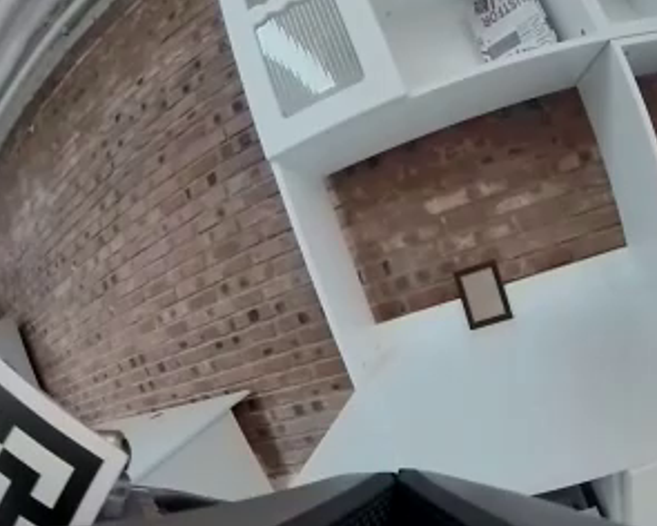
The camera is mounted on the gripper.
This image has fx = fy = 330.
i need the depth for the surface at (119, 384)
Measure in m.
1.431m.

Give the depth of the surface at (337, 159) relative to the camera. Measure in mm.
813mm.

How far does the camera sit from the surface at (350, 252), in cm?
96.4cm.

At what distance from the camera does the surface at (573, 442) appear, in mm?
249mm.

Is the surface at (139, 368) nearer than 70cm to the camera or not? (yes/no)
No.

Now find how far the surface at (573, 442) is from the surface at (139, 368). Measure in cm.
155.9cm.

